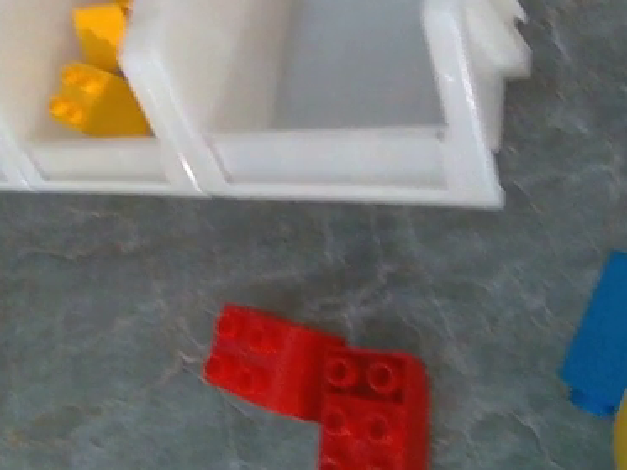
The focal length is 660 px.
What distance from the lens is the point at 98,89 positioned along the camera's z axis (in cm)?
30.2

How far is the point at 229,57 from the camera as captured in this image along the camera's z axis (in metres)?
0.260

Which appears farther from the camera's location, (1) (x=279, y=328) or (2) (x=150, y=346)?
(2) (x=150, y=346)

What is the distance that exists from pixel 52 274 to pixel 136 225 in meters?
0.067

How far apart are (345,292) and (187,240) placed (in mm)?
90

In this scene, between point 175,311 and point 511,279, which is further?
point 175,311

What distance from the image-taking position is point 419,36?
10.27 inches

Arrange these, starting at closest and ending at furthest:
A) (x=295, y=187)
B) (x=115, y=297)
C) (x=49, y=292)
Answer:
(x=295, y=187)
(x=115, y=297)
(x=49, y=292)

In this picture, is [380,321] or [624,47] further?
[380,321]

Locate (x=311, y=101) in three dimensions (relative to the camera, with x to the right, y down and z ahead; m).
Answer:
(-0.001, -0.058, 0.282)

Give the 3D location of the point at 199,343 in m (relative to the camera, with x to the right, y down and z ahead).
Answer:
(-0.051, 0.047, 0.295)

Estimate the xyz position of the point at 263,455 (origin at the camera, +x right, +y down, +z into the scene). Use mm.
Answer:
(-20, 86, 267)

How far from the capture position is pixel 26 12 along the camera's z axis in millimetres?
309

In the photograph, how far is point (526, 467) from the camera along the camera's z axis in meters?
0.215

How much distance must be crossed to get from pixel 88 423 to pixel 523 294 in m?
0.216

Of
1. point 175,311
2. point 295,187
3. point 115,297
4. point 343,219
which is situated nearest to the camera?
point 295,187

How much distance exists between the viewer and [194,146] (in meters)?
0.250

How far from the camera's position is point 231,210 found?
299 millimetres

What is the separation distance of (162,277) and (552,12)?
0.205 meters

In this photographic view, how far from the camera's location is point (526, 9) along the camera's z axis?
0.789 ft

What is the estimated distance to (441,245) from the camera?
9.56 inches

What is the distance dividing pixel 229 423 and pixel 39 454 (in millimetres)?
123

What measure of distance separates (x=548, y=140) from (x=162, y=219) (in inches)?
7.23
